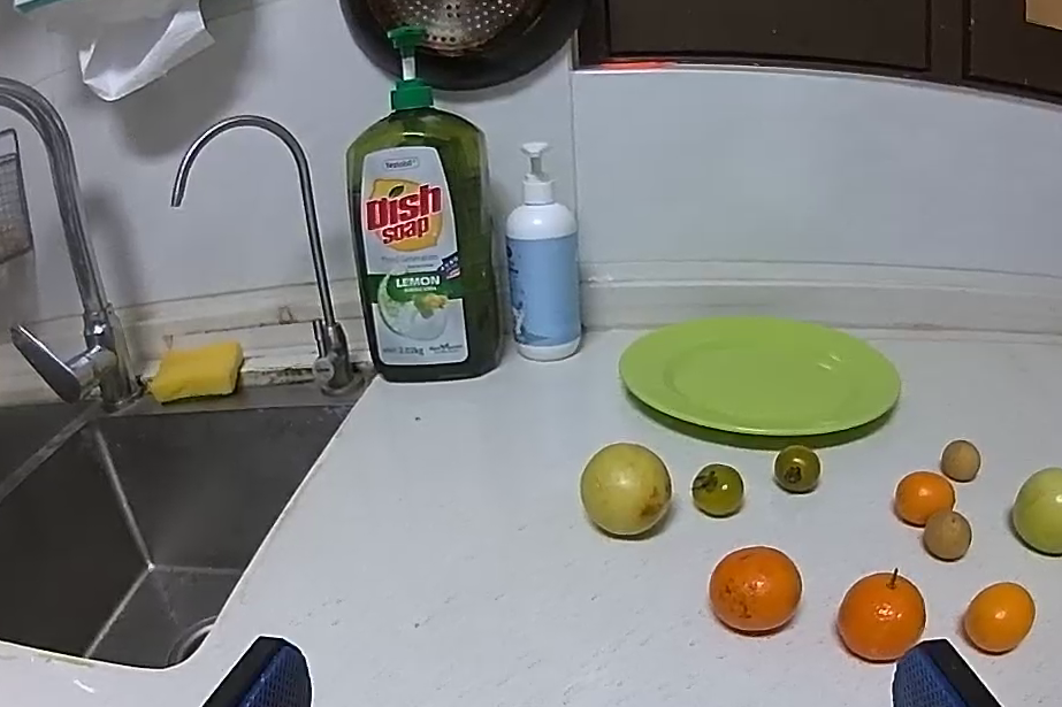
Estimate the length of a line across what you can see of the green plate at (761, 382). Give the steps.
Actual size ≈ 21.9 cm
Edge pixels: (619, 361), (900, 394)
Size in the image = √((900 - 619)² + (394 - 361)²) = 283 px
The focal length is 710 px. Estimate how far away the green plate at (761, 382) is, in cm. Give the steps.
Distance from the camera = focal length × actual size / size in the image = 710 × 21.9 / 283 = 54.9 cm
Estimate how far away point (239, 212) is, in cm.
63.2
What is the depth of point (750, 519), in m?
0.400
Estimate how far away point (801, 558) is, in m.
0.366
